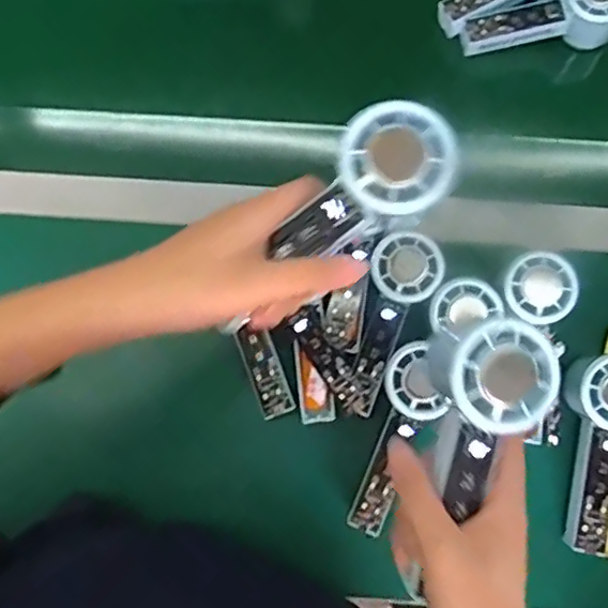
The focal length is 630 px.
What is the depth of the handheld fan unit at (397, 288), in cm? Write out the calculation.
Opposite edges: (441, 251), (354, 413)
Physical size ≈ 14.8 cm
Size in the image = √((441 - 354)² + (413 - 251)²) = 184 px
Depth = focal length · physical size / size in the image = 630 · 14.8 / 184 = 50.7 cm
